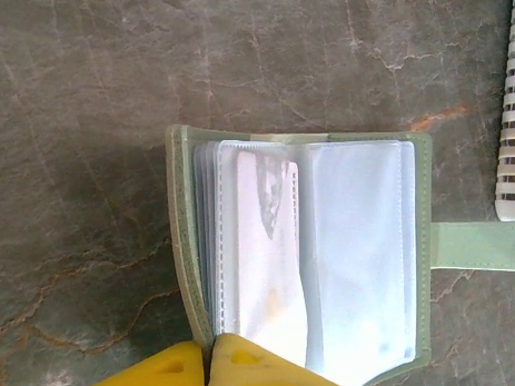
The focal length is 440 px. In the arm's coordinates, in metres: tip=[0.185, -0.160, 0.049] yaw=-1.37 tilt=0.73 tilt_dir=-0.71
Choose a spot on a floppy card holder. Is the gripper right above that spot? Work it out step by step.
Floppy card holder: at (359, 244)
Spot straight below the gripper: (134, 315)
Gap right in the picture ≈ 0.088 m
Gap up in the picture ≈ 0.015 m
Picture right, in the arm's axes = (cos(yaw), sin(yaw)) = (cos(-1.37), sin(-1.37)) = (0.199, -0.980)
Picture up, in the arm's axes = (-sin(yaw), cos(yaw)) = (0.980, 0.199)
Move = gap right × picture right + gap up × picture up = 0.088 × (0.199, -0.980) + 0.015 × (0.980, 0.199) = (0.032, -0.083) m
New position = tip + move = (0.185, -0.160) + (0.032, -0.083) = (0.217, -0.243) m
Distance to move = √(0.032² + (-0.083)²) = 0.089 m
Lined up (within 0.02 m)? 0.089 ≥ 0.02, so no
